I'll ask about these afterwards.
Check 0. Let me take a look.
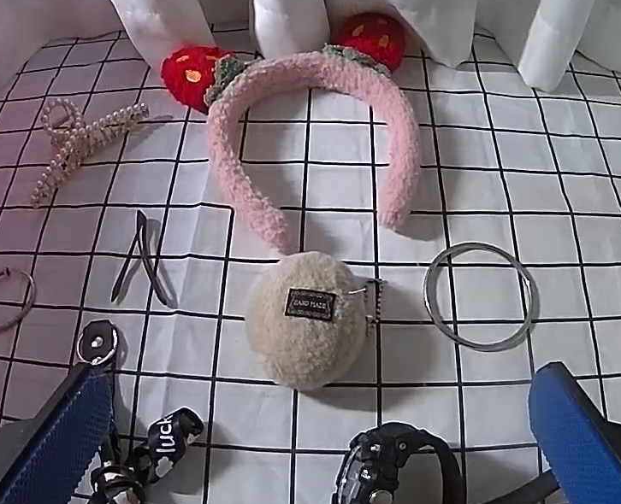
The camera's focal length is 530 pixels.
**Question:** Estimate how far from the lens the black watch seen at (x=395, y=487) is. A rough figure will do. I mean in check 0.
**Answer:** About 22 centimeters

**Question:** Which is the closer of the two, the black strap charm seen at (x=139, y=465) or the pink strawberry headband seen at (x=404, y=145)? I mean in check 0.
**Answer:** The black strap charm

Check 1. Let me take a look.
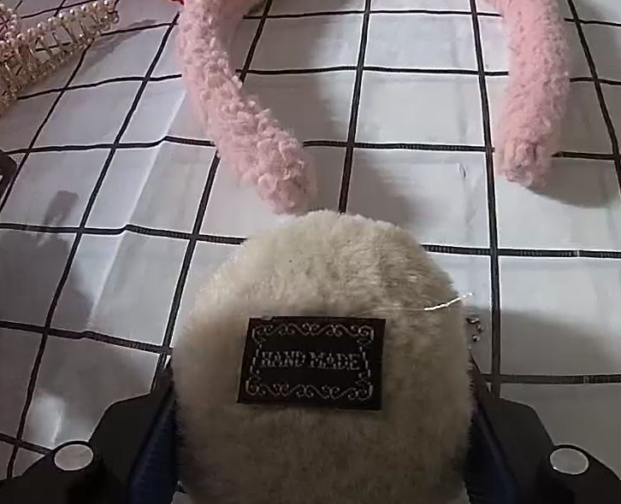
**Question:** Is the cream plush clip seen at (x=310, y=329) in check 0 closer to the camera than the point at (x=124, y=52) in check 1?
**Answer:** No

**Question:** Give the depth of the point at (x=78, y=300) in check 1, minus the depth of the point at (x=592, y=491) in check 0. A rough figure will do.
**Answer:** 9 centimeters

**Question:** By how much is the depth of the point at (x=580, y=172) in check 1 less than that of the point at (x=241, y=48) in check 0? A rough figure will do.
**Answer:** 28 centimeters

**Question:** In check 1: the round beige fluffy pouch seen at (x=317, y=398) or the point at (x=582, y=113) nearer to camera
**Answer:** The round beige fluffy pouch seen at (x=317, y=398)

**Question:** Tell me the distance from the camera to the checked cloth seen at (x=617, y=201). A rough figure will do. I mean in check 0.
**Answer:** About 35 centimeters

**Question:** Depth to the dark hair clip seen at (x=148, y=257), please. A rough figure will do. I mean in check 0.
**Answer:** About 34 centimeters

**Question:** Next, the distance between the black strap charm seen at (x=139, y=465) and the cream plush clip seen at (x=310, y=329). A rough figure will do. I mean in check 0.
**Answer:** About 12 centimeters

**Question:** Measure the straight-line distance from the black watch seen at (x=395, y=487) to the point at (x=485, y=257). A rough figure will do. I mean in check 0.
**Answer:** About 17 centimeters

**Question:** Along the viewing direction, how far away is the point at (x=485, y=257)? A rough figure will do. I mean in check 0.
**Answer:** About 33 centimeters

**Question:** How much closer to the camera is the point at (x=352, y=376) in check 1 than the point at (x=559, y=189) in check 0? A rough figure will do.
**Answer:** 27 centimeters

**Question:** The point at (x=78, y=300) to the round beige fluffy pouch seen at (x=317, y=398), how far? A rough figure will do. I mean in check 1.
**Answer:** About 11 centimeters

